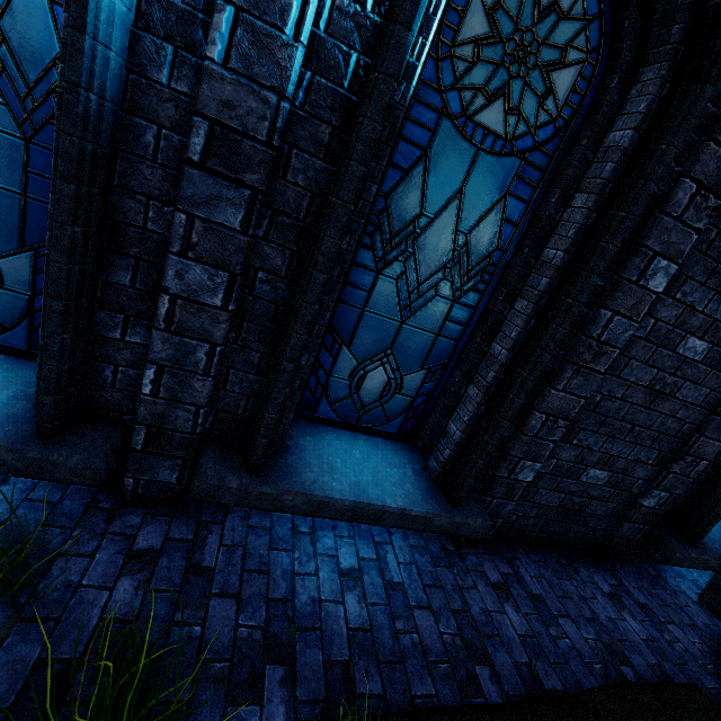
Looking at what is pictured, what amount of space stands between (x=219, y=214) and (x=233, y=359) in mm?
938

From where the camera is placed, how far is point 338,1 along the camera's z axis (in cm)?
180

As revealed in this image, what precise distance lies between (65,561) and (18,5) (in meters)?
3.11

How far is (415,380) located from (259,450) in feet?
4.94

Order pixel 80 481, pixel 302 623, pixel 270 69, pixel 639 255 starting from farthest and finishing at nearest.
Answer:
pixel 639 255
pixel 302 623
pixel 80 481
pixel 270 69

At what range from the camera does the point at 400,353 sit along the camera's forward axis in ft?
10.3

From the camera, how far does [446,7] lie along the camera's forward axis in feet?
7.23

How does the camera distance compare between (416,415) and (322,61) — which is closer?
(322,61)

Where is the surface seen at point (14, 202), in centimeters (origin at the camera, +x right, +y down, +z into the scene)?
(-214, -98, 222)

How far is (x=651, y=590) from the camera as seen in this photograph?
13.6ft

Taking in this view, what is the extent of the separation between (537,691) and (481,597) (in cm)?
67

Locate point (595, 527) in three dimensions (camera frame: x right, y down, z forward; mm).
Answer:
(2667, 1900, 4094)

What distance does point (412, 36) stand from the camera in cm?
172

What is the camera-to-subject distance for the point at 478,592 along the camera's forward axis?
3189mm

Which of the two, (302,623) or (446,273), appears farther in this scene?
(446,273)

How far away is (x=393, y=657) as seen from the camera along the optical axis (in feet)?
7.97

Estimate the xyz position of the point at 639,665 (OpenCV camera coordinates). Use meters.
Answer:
(2.42, 2.65, 3.13)

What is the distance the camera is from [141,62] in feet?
5.79

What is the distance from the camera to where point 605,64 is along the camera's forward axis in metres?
2.49

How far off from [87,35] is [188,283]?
3.65ft

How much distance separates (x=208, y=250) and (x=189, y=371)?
31.8 inches

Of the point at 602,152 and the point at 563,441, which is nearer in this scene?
the point at 602,152

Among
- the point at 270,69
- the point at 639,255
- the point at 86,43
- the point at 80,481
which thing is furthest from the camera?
the point at 639,255
